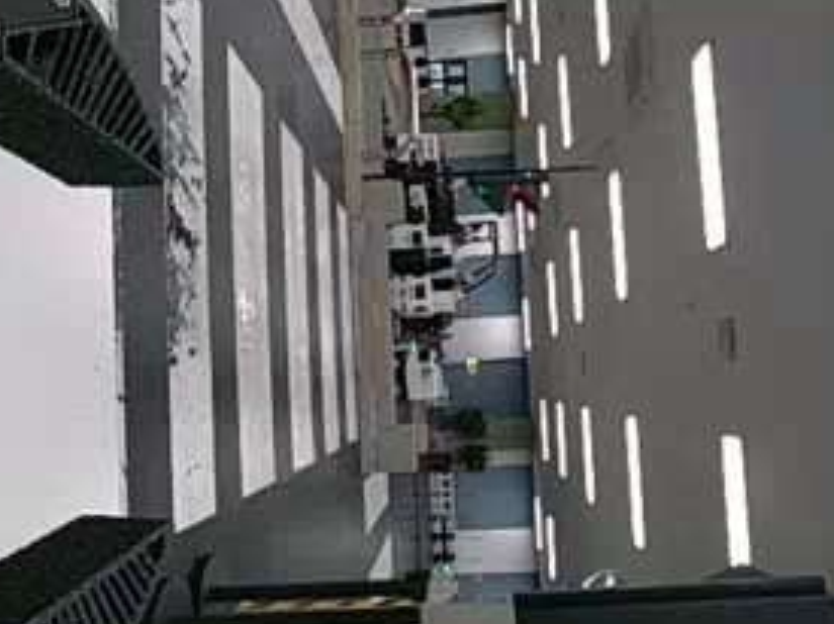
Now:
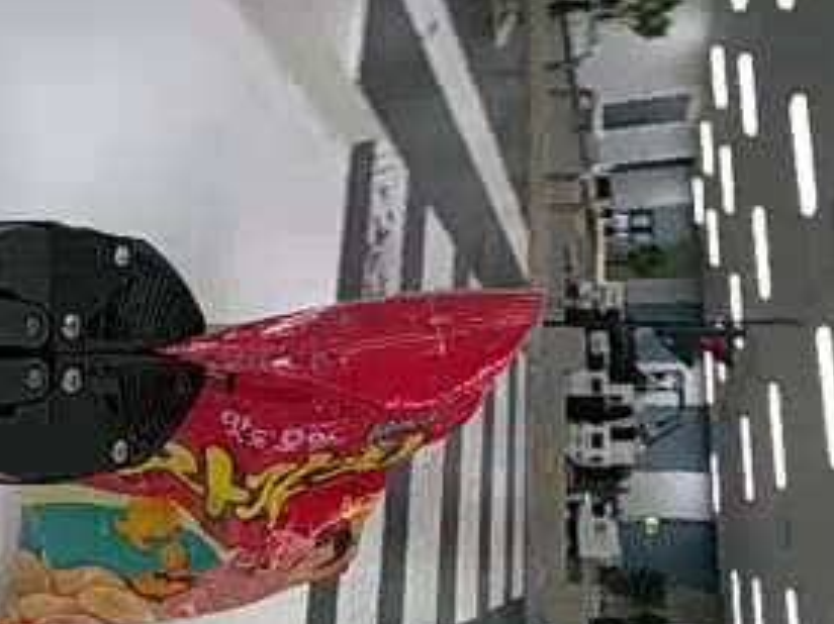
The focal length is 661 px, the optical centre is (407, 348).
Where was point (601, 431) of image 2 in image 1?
[423, 282]
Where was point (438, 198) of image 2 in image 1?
[239, 37]
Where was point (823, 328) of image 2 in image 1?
[614, 173]
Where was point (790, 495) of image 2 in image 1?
[586, 327]
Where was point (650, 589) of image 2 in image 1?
[473, 422]
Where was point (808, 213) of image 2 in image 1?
[603, 61]
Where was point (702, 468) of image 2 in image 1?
[515, 311]
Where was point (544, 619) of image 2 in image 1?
[379, 458]
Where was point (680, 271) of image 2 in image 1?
[494, 122]
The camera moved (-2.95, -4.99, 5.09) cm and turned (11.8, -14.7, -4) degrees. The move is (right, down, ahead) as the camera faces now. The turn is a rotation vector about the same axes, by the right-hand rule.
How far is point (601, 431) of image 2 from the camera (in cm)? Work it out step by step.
In image 1: (423, 282)
Lens distortion: small
Without the rotation = (423, 282) rotated by (-11.8, 14.7, 4) degrees = (598, 427)
Shift in y = 427 - 431 = -4 px, too small to triangulate
Estimated depth ≈ 899.6 cm
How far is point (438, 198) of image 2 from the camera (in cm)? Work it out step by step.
In image 1: (239, 37)
Lens distortion: small
Without the rotation = (239, 37) rotated by (-11.8, 14.7, 4) degrees = (433, 193)
Shift in x = 433 - 438 = -5 px, too small to triangulate
Estimated depth ≈ 379.5 cm
